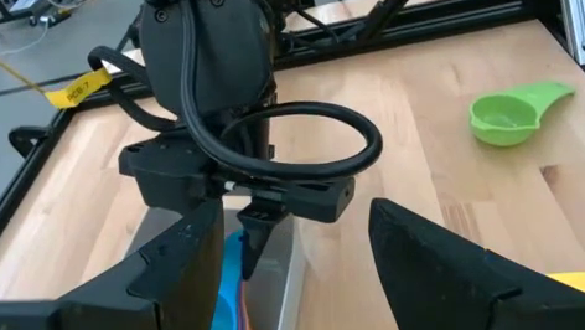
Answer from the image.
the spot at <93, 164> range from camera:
55.6 centimeters.
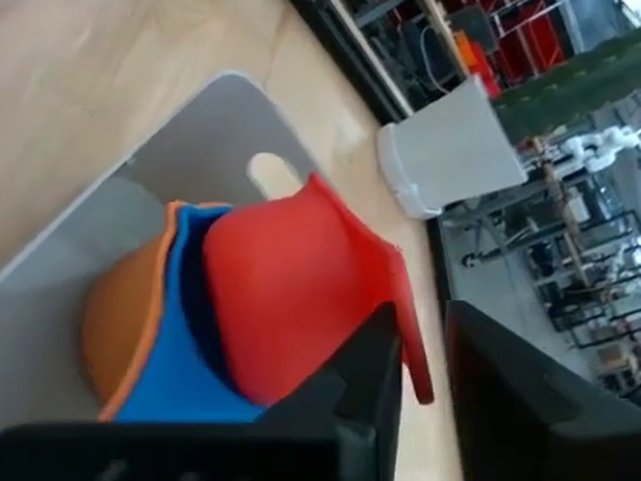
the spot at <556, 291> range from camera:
406.7 centimeters.
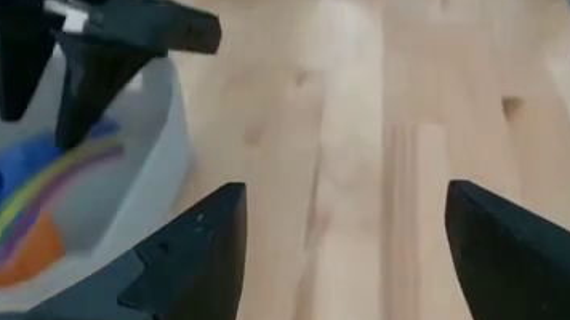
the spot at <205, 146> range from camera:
40.7 centimeters.
